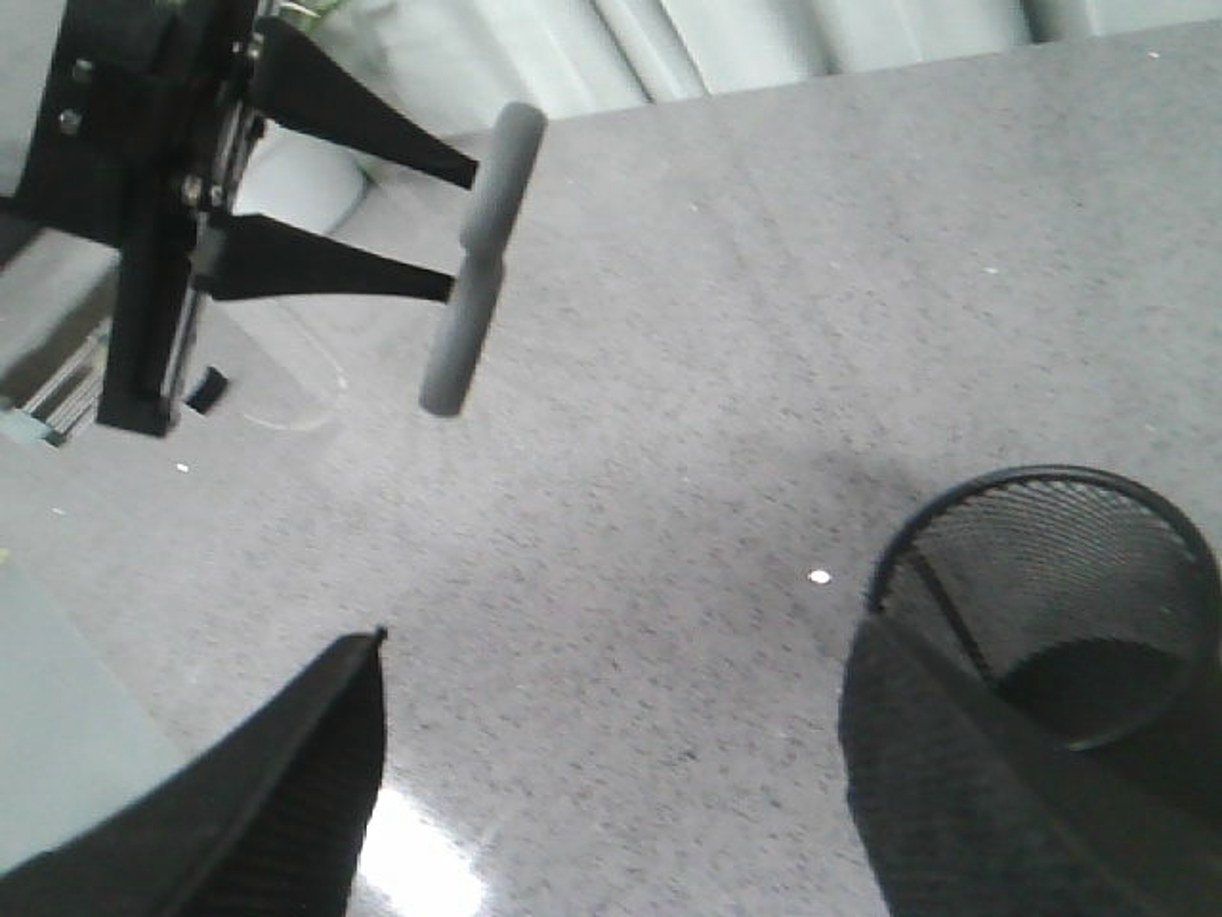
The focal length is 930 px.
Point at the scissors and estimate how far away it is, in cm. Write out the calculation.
Position in the image: (480, 190)
Edge pixels: (436, 415), (524, 104)
Size in the image = sqrt((524 - 436)**2 + (415 - 104)**2) = 323 px
Physical size ~ 8.3 cm
Depth = focal length * physical size / size in the image = 930 * 8.3 / 323 = 23.9 cm
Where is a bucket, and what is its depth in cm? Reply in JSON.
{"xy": [1070, 591], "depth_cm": 30.6}
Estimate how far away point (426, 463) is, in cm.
63.8
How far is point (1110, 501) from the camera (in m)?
0.26
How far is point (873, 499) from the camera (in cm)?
41.8
